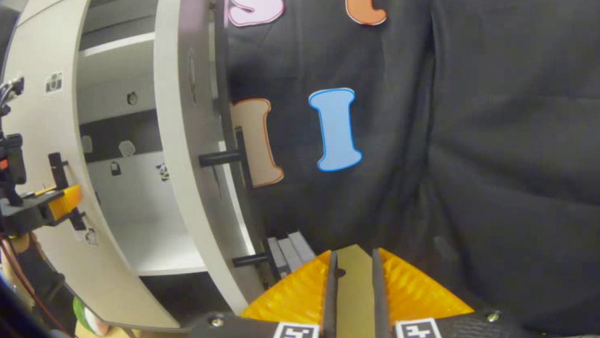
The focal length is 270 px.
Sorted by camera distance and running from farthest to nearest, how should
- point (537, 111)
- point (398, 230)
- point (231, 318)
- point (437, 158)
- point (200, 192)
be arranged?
1. point (398, 230)
2. point (437, 158)
3. point (537, 111)
4. point (200, 192)
5. point (231, 318)

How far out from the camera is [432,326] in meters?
0.062

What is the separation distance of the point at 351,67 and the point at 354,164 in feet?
1.240

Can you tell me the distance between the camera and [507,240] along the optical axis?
63.0 cm

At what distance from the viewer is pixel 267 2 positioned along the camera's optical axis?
0.693 metres

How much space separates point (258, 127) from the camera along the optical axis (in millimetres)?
792

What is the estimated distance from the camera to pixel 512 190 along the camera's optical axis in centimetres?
59.8

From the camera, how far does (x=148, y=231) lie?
1.864ft

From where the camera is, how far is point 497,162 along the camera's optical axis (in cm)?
63.1

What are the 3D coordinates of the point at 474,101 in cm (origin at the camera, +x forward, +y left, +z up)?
(67.5, -55.7, 24.3)

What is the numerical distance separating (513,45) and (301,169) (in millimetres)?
811

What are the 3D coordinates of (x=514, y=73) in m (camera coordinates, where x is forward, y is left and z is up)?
(0.507, -0.602, 0.302)

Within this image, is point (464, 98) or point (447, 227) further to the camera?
point (447, 227)

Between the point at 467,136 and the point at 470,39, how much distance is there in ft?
1.267

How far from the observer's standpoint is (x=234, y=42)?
2.343 feet

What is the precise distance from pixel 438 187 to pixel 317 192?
486 millimetres

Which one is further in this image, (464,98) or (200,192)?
(464,98)
